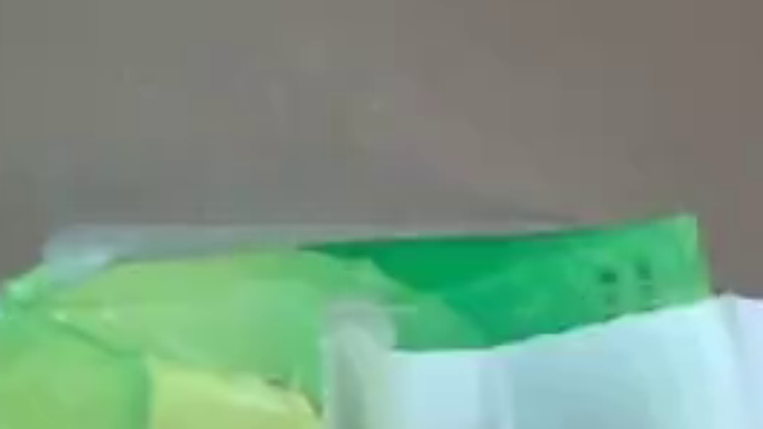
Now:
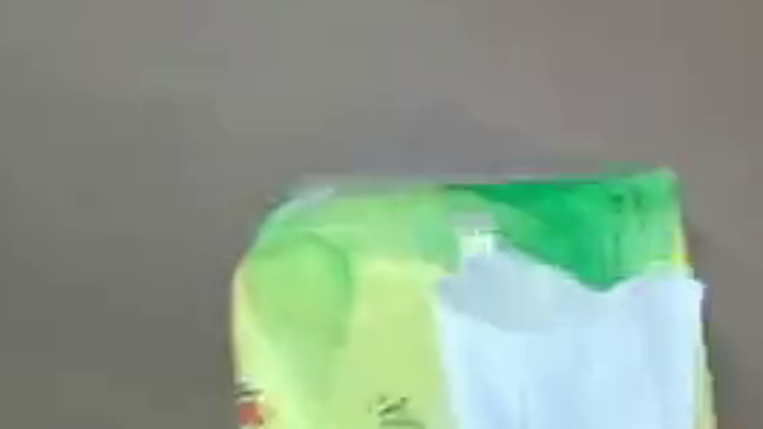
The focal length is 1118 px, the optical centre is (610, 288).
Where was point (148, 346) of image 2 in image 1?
out of view
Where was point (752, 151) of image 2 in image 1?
out of view
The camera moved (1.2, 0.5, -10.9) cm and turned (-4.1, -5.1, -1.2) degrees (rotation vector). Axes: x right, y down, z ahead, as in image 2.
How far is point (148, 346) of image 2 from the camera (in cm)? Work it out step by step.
In image 1: out of view, so can't triangulate
Depth ≈ 30.8 cm
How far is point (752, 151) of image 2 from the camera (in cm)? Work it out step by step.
In image 1: out of view, so can't triangulate
Depth ≈ 32.0 cm
